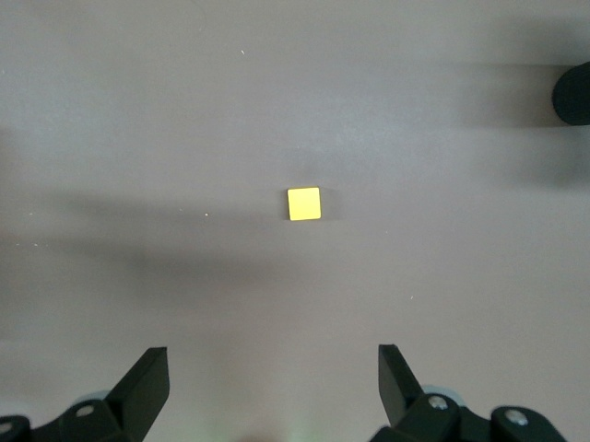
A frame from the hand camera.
How far to go forward till I'm level with the block @ (304, 203)? Reply in plain English.

Along the gripper's pointing direction, the block @ (304, 203) lies ahead of the fingertips by 41.2 centimeters.

what correction lines the end effector up with the block @ (304, 203)? horizontal and vertical
Reply in plain English.

To face the block @ (304, 203) head-on, the hand should translate 2.6 centimeters right and 4.2 centimeters up.

